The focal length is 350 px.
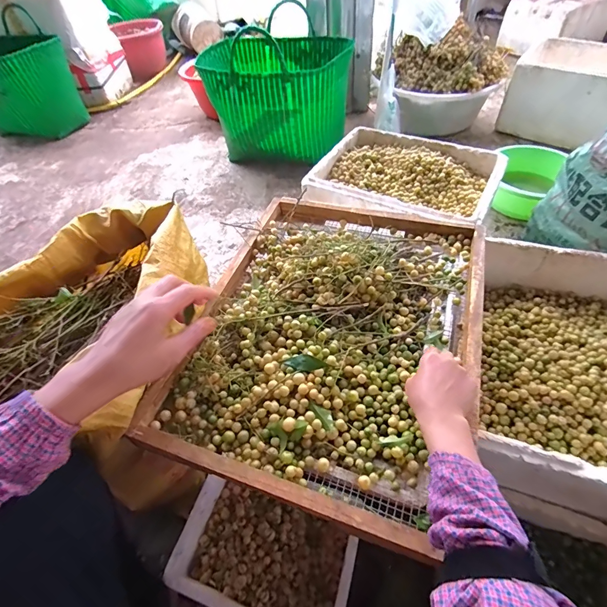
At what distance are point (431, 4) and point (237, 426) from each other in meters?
1.34

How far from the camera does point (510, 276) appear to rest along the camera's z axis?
83.4 cm

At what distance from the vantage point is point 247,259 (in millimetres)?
721

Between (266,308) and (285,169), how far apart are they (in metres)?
1.17

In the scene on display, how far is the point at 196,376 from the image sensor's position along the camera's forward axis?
579mm

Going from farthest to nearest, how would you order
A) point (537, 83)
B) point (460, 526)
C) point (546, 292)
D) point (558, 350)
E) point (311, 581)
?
point (537, 83), point (546, 292), point (558, 350), point (311, 581), point (460, 526)

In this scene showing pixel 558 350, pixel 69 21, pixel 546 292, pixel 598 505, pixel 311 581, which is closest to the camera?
pixel 598 505

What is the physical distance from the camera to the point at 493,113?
185.5 cm

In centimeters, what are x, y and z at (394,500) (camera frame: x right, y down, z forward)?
(11.6, 25.1, 45.1)

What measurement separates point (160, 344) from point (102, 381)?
0.182ft

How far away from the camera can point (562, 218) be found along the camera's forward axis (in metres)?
0.86

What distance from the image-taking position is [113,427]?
49.1 cm

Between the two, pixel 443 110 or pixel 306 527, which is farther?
pixel 443 110

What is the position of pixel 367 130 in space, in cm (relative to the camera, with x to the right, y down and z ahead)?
(22.0, -59.5, 119.5)

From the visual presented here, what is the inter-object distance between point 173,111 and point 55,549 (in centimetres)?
243.4

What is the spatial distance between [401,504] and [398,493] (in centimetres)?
1.2

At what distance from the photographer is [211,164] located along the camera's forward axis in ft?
5.69

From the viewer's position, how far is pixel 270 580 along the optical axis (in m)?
0.59

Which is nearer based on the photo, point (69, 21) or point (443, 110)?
point (443, 110)

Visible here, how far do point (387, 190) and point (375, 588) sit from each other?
0.94 m

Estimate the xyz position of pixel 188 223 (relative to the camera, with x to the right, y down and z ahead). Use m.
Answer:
(-0.475, -0.332, 1.459)

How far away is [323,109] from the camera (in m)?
1.43
